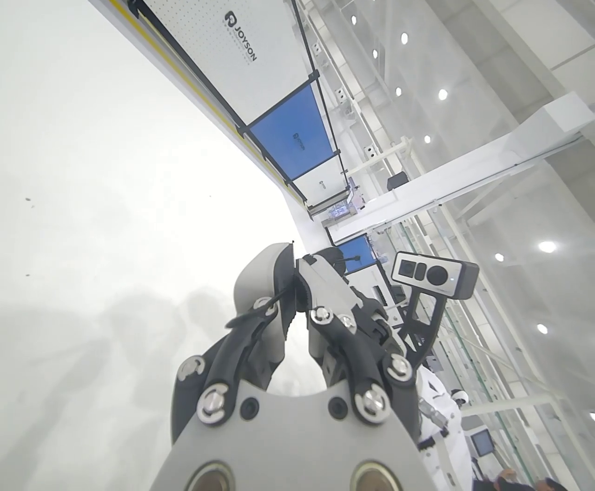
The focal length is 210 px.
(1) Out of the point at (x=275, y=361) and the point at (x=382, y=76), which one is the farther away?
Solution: The point at (x=382, y=76) is farther.
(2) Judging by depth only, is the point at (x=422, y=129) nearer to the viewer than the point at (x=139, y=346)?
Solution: no
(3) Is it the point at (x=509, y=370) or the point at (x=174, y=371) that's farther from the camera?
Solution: The more distant is the point at (x=509, y=370).
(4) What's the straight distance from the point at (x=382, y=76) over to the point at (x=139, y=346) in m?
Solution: That's roughly 6.05 m.
